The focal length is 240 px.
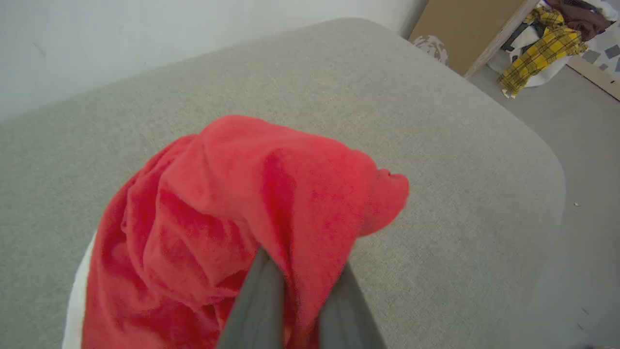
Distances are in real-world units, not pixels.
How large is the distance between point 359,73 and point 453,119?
0.481 ft

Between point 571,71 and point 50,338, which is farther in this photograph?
point 571,71

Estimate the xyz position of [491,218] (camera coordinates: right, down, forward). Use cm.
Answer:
(20.3, 5.6, 26.1)

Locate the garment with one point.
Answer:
(241, 193)

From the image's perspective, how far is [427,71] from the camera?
15.64 inches

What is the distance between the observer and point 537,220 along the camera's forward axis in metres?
0.28

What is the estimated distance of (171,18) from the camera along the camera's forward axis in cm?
38.2

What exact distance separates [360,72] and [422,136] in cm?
13.3

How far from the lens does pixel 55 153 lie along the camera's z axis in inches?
8.30

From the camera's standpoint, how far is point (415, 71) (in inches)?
15.19

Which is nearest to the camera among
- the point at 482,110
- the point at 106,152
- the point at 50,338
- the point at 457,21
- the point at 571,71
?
the point at 50,338

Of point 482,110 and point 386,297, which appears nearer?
point 386,297

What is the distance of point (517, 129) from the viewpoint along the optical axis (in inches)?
14.17

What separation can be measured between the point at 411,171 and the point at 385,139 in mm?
47

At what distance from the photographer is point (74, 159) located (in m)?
0.21

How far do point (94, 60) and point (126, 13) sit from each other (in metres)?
0.09

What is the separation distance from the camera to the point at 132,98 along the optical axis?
263 millimetres

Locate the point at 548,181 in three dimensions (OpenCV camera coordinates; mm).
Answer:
(326, 17, 313)
